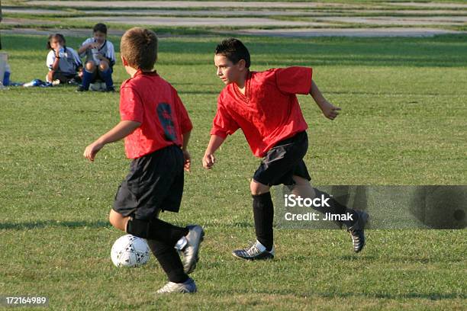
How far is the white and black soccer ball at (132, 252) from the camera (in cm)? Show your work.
Edges: (110, 250), (150, 250)
Real span ~ 25.1 cm
Apparent span = 150 - 110 = 40 px
Focal length ~ 1940 px
Depth = focal length * real span / apparent span = 1940 * 25.1 / 40 = 1217.3 cm
